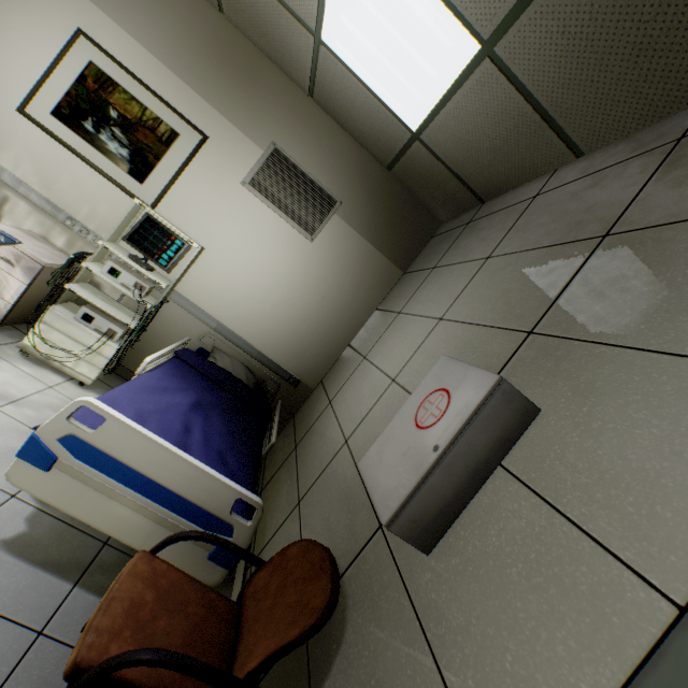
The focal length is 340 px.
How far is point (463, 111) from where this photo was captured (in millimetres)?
2246

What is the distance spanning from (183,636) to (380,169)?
149 inches

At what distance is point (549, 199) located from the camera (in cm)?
197

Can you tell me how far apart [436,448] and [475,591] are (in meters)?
0.37

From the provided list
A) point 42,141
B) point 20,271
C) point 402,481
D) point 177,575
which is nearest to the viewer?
point 402,481

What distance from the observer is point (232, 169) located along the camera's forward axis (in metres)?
3.32

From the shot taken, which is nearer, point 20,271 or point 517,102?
point 517,102

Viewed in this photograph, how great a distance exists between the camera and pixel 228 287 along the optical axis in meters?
3.46

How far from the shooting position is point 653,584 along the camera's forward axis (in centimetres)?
64

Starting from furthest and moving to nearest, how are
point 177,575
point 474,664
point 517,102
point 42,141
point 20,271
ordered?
point 42,141 → point 20,271 → point 517,102 → point 177,575 → point 474,664

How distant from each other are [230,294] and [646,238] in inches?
125

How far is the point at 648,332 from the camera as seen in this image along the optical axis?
0.96 m

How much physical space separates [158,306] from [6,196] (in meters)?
1.73

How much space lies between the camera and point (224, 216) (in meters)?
3.37

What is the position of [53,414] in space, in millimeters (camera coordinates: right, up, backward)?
(-2004, -485, -2371)

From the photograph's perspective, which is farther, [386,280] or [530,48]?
[386,280]

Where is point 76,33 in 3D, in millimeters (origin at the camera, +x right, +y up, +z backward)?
(-2290, 2659, -2949)

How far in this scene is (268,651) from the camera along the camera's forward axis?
3.60ft

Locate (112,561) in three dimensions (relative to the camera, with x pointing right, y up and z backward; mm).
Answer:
(-1192, -1120, -1770)

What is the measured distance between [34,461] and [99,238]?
8.17 feet

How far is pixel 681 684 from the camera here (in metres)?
0.53

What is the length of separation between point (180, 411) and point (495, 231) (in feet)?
7.87

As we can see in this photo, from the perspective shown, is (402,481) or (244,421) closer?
(402,481)
